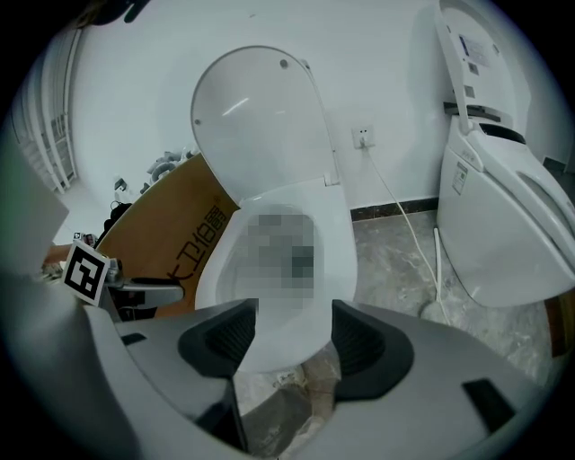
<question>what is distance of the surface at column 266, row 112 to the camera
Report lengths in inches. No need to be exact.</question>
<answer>10 in</answer>
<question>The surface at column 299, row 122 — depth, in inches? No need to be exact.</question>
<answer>10 in</answer>
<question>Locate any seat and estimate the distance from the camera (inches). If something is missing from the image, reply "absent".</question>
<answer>column 334, row 243, 9 in</answer>
